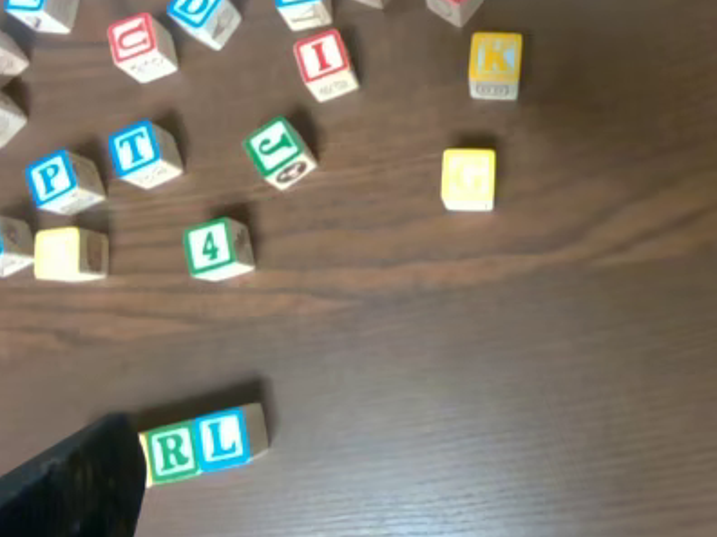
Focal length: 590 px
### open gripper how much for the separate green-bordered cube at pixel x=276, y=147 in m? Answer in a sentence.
That'd be about 0.032 m.

